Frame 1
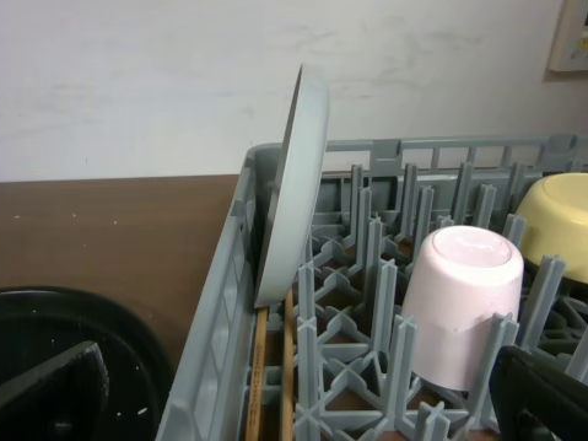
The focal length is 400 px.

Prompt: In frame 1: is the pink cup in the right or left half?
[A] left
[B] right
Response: [B]

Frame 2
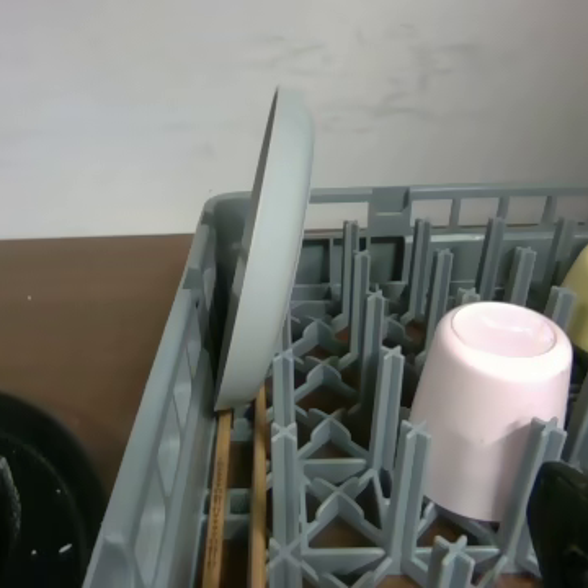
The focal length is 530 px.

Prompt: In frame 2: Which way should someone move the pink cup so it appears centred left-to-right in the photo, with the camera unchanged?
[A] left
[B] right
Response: [A]

